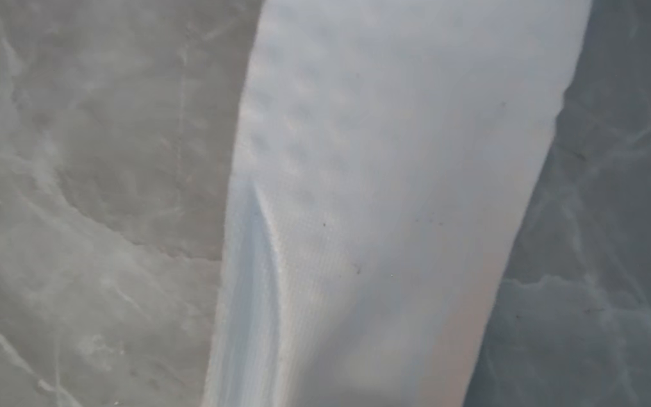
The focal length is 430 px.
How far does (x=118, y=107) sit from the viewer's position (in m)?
0.126

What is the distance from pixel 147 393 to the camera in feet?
0.401

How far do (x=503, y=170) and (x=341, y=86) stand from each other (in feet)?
0.148

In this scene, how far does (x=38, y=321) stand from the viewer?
129 millimetres

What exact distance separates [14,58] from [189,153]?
5.9 cm

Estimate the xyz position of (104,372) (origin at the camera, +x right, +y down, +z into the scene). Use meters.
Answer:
(-0.064, 0.046, 0.125)

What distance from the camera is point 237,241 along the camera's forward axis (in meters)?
0.118

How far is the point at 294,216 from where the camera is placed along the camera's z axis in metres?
0.112

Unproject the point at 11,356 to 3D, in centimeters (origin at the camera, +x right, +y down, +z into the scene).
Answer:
(-9.3, 4.3, 13.0)

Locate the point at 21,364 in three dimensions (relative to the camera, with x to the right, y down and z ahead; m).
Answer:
(-0.090, 0.045, 0.130)

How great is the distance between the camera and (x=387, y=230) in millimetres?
108

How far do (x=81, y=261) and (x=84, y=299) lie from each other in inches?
0.40

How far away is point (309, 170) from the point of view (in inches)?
4.43

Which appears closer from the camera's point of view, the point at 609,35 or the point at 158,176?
the point at 609,35

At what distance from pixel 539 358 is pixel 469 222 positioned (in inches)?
1.44

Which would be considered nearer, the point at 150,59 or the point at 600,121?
the point at 600,121

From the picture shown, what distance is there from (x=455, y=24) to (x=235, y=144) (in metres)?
0.063

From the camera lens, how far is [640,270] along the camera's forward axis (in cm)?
9.9

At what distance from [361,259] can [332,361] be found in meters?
0.026

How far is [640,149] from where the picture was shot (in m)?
0.100
